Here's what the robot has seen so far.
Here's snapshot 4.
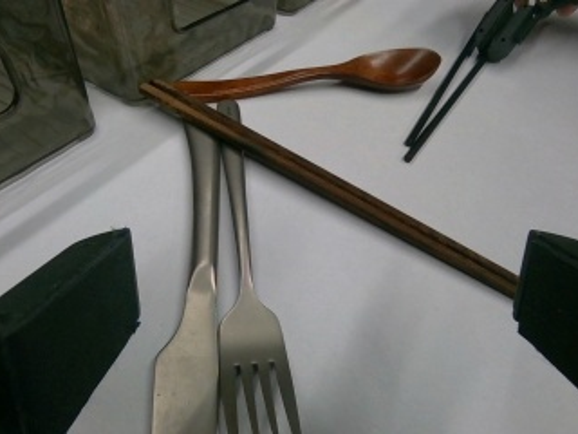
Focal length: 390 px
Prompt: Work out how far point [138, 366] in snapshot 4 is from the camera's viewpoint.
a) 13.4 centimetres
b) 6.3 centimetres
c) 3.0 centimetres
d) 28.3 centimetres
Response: a)

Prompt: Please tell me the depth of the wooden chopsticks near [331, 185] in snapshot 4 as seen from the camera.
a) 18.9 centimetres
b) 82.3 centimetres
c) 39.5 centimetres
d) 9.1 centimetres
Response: a)

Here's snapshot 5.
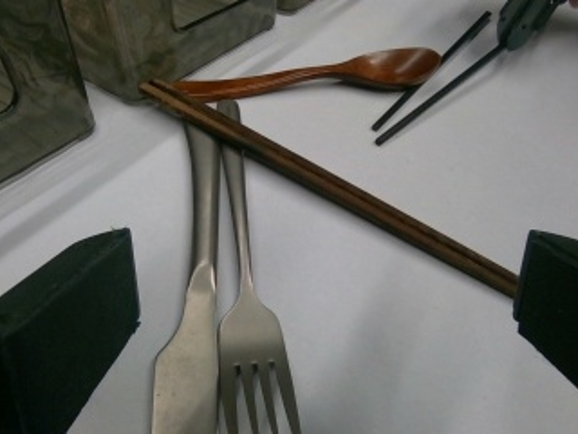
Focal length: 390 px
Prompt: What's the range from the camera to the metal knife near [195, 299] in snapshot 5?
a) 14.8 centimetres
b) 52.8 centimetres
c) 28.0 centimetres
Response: a)

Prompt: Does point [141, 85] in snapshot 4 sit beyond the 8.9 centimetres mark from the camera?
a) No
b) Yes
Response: b)

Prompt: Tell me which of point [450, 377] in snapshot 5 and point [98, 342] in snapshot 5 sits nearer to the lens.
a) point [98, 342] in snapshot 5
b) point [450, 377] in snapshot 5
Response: a)

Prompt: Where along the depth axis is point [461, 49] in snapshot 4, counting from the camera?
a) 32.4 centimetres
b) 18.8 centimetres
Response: a)

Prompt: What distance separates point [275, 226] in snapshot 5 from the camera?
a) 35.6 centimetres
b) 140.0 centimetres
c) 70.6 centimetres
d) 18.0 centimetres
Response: d)

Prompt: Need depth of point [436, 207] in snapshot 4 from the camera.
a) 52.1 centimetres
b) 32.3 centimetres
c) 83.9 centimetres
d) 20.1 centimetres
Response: d)

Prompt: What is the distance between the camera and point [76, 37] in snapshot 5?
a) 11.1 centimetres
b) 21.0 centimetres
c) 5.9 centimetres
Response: b)

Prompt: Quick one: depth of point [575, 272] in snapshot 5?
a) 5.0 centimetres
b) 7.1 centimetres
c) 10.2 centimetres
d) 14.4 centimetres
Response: b)

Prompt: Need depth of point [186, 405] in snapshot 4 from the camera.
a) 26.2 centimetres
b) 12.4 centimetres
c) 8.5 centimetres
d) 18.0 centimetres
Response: b)

